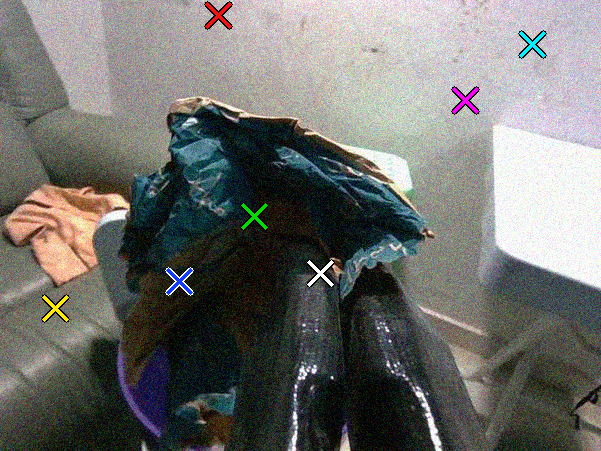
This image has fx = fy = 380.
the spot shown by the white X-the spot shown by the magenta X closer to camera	the spot shown by the white X
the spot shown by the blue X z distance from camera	12.5 cm
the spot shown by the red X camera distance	116.9 cm
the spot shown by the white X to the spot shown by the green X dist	4.7 cm
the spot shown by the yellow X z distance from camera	62.5 cm
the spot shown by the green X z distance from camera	11.9 cm
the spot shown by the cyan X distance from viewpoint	88.1 cm
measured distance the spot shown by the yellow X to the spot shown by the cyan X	113.0 cm
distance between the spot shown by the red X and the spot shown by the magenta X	77.9 cm
